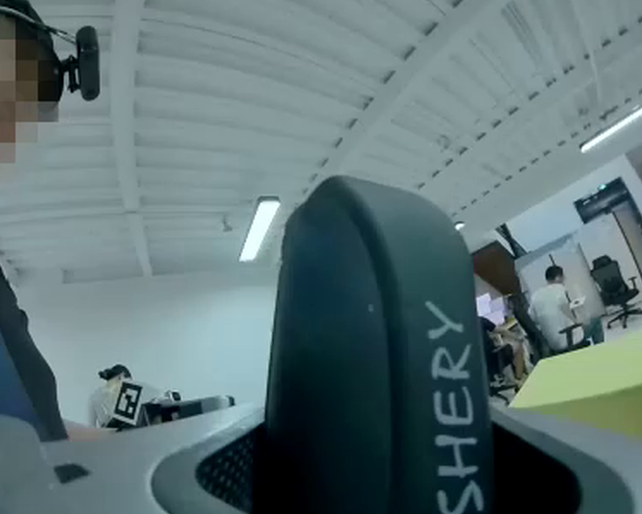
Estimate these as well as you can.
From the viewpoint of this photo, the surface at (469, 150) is 2.69 m away.
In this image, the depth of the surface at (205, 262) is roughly 3.69 m.
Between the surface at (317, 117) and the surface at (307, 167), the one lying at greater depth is the surface at (307, 167).
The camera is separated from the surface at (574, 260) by 3.57 m.
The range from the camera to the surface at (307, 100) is 1.89 m.
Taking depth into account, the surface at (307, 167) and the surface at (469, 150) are 1.92 m apart.
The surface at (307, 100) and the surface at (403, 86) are 0.72 m apart.
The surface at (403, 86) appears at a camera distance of 1.66 m.
